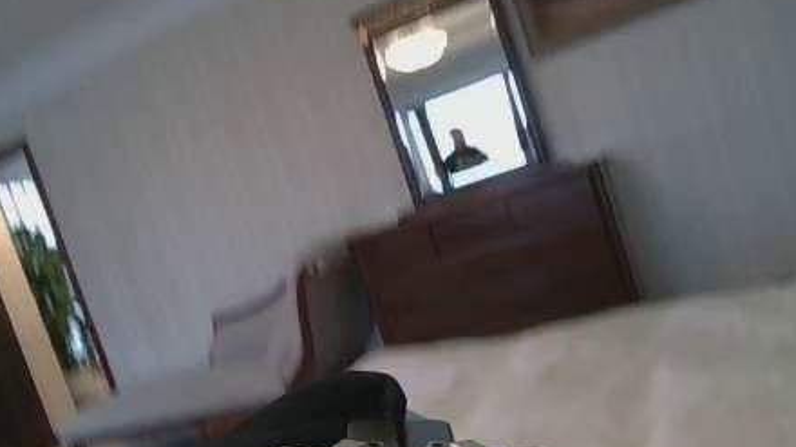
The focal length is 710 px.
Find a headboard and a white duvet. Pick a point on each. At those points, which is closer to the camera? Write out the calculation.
Headboard: pixel (516, 254), depth ≈ 297.8 cm
White duvet: pixel (786, 408), depth ≈ 79.0 cm
Depths: 79.0 < 297.8
Closer: white duvet
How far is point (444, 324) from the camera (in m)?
3.17
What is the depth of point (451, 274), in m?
3.11
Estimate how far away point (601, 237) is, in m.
2.84
